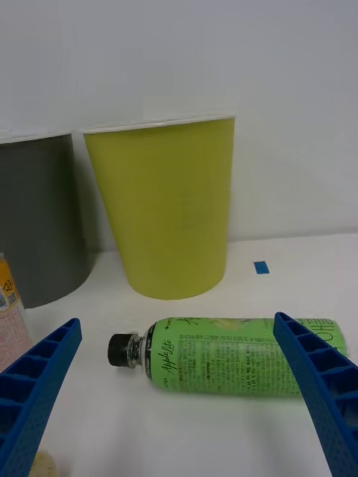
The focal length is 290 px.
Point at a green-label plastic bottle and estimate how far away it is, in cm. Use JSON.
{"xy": [239, 355], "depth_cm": 23.7}
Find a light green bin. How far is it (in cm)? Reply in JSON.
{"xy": [170, 212], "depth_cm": 34.5}
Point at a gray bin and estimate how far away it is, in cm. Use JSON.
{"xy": [38, 217], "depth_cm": 37.9}
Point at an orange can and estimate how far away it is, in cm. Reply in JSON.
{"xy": [11, 317], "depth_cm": 27.2}
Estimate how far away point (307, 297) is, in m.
0.38
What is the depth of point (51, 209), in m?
0.39
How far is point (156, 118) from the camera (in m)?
0.46
